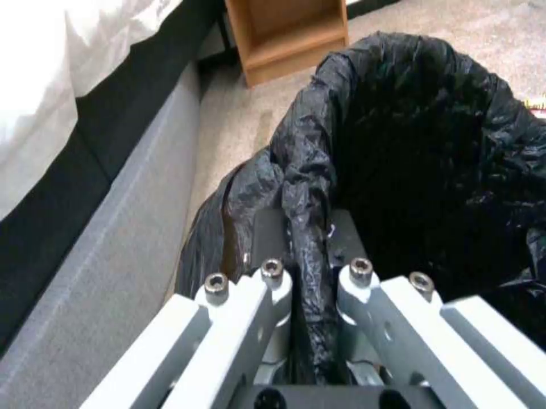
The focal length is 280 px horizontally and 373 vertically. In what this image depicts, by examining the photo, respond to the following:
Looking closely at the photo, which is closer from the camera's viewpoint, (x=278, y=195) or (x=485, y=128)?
(x=278, y=195)

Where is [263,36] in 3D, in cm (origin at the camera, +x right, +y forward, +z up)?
(-4.0, 118.1, 53.5)

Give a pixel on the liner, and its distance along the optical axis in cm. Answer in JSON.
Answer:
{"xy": [432, 148], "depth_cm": 19.4}

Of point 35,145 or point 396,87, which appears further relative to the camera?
point 35,145

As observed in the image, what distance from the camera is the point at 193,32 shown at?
2.911ft

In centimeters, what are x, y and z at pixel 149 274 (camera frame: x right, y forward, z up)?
(-22.7, 50.9, -9.8)

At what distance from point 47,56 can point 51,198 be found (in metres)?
0.14

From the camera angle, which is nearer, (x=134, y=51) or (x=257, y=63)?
(x=134, y=51)

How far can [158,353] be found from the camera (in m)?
0.07

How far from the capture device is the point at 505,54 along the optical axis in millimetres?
717

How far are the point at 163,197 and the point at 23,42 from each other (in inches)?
12.61

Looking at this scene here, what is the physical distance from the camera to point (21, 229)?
32.8 centimetres

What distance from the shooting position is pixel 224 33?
1.27 m

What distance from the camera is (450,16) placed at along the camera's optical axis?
94.9cm

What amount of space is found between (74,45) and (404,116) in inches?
15.53

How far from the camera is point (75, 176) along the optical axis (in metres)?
0.41

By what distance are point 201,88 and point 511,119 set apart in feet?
3.94

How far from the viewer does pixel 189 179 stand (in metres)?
0.73
